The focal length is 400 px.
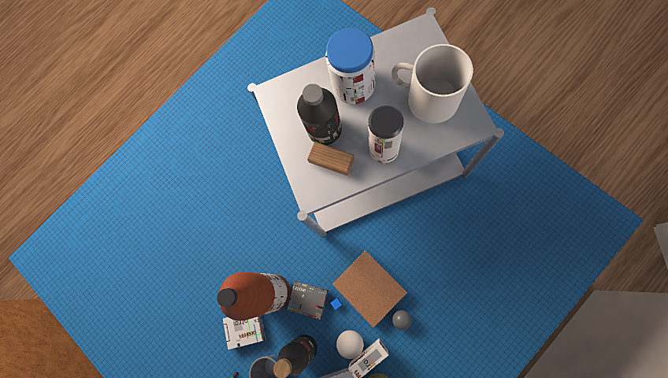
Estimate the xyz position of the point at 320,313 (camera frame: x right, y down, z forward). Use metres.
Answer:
(-0.032, 0.286, 0.908)

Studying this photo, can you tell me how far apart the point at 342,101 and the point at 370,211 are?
31.4 cm

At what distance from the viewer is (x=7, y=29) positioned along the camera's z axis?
205.6cm

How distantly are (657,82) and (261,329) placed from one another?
6.041ft

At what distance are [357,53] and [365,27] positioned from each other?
0.527 metres

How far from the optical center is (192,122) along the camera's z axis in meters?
1.085

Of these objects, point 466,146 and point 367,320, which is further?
point 367,320

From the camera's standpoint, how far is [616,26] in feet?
5.628

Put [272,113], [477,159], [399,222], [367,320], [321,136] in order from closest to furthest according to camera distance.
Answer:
1. [321,136]
2. [272,113]
3. [477,159]
4. [367,320]
5. [399,222]

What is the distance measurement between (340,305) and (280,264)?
17.7cm

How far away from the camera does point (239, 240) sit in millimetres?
996

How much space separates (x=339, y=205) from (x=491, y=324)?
43.9 cm

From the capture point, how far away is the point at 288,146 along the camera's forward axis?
73.7cm

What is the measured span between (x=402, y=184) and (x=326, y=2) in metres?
0.575

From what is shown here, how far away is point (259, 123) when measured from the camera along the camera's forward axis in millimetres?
1064

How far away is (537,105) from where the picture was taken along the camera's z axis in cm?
167.1

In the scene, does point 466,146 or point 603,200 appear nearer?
point 466,146

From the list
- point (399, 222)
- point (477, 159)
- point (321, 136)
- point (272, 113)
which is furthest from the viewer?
point (399, 222)

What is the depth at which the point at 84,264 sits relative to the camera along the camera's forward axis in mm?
1024

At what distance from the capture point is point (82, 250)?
1.034 meters

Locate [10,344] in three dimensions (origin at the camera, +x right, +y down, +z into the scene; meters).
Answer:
(-0.860, 0.414, 1.054)

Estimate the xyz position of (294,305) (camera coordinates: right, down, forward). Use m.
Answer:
(-0.092, 0.269, 0.918)
